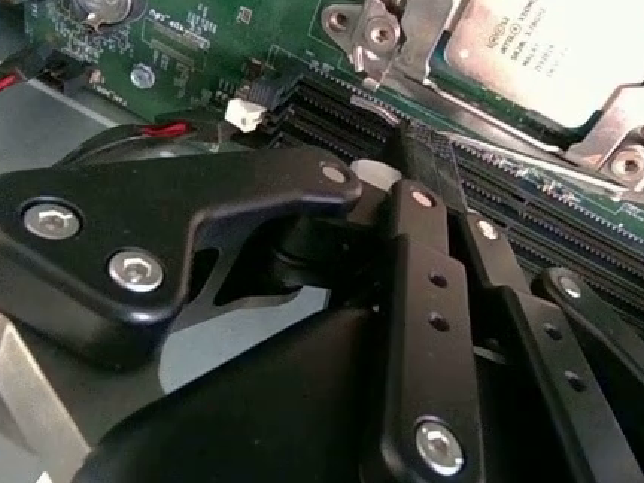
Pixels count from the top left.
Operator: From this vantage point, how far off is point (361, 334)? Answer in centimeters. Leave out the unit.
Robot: 8.6
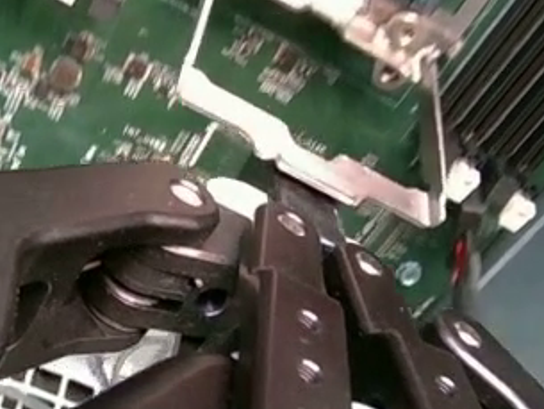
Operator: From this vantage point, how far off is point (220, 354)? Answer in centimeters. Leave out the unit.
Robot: 8.9
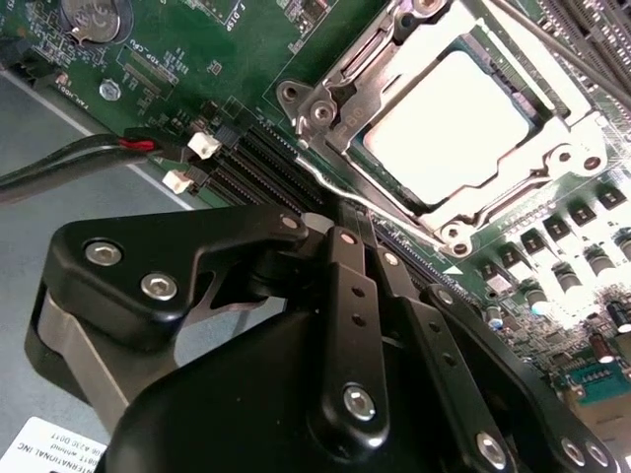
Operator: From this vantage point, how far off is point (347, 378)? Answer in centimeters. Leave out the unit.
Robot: 6.6
